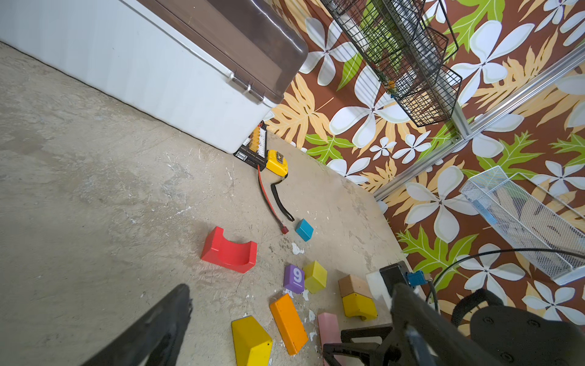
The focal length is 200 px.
Query: camera distance: point (x=280, y=269) less than point (x=218, y=35)?
(A) Yes
(B) No
Result: B
Query: Quick sanity check: point (x=118, y=236) more than 100 millimetres out from the camera?
(A) No
(B) Yes
Result: B
Query: Report the depth value at point (x=79, y=162).
(A) 501 millimetres
(B) 220 millimetres
(C) 332 millimetres
Result: B
Query: From this vantage point, how far off is point (x=106, y=54)?
(A) 862 millimetres
(B) 462 millimetres
(C) 133 millimetres
(D) 247 millimetres
Result: D
